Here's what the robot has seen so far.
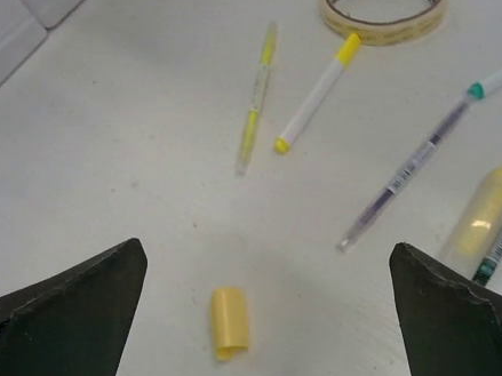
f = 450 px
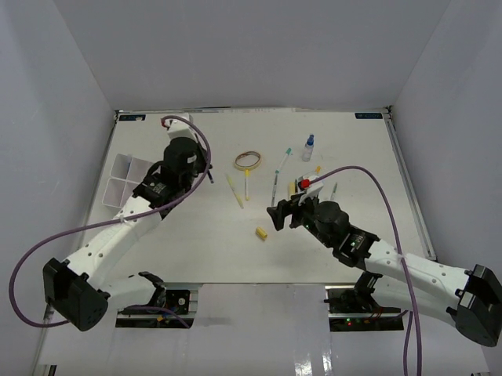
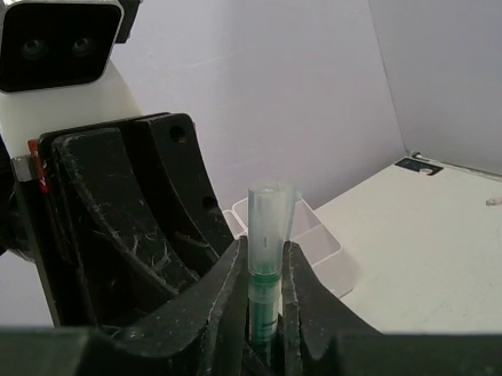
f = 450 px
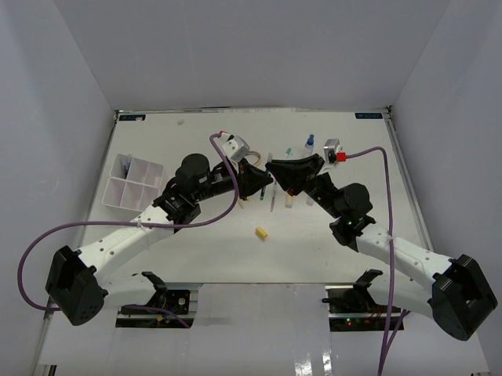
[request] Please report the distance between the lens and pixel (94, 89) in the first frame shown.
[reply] About 429 mm.
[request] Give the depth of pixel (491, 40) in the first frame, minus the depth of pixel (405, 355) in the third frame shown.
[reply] 318 mm.
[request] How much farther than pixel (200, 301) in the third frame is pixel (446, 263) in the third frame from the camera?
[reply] About 470 mm.
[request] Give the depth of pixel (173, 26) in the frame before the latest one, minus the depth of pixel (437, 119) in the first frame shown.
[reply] 403 mm.
